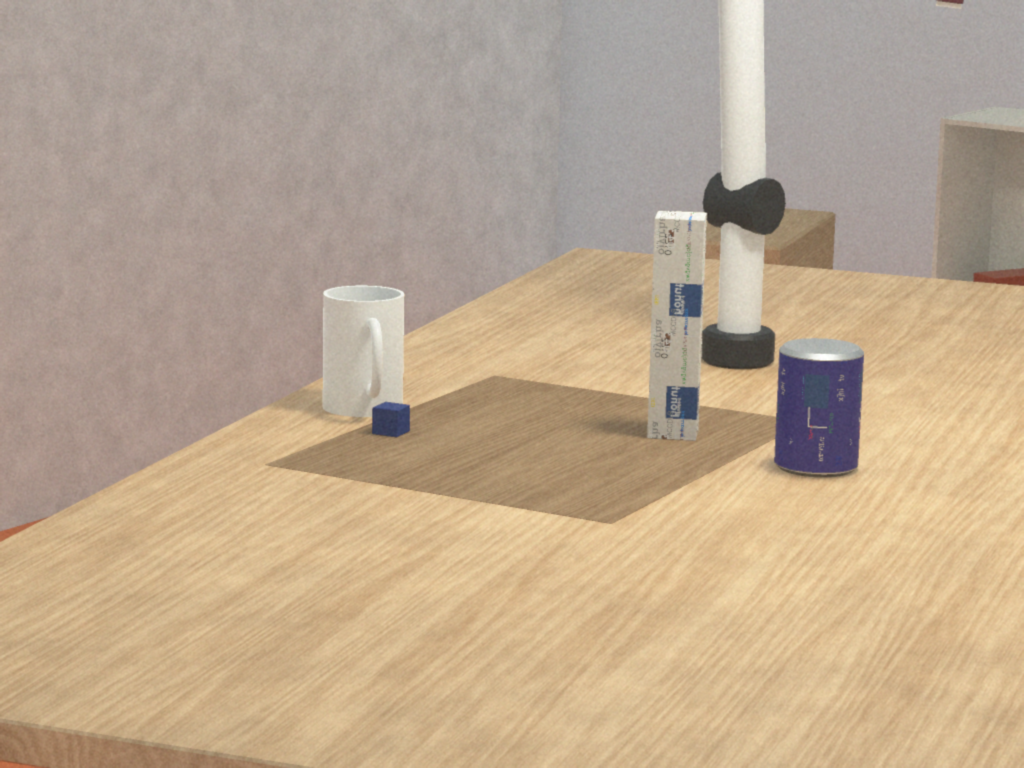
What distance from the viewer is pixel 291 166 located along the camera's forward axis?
5.794 m

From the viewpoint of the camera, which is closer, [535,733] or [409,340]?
[535,733]

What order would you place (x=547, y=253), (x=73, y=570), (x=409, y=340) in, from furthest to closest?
(x=547, y=253) → (x=409, y=340) → (x=73, y=570)

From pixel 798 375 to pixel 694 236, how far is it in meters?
0.174

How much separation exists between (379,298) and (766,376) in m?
0.420

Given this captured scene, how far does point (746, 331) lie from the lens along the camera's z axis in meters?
2.805

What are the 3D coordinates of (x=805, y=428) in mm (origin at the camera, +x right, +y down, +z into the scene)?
(255, 39, 2384)

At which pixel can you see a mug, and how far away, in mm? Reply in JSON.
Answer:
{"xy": [362, 349], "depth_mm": 2557}

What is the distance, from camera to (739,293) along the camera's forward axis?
2.796 m

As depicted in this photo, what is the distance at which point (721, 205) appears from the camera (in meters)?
2.780

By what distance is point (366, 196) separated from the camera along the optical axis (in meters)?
6.020

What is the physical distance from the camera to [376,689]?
1838 millimetres

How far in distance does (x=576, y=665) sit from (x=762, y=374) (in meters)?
0.934

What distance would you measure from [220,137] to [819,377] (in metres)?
3.374

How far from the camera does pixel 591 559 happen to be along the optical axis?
214.1 cm

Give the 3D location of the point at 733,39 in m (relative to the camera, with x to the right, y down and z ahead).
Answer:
(0.220, -0.342, 2.727)

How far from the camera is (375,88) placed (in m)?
5.989

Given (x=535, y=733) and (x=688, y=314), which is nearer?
(x=535, y=733)

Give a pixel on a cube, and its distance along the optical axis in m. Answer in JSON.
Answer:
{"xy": [391, 419], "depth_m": 2.494}
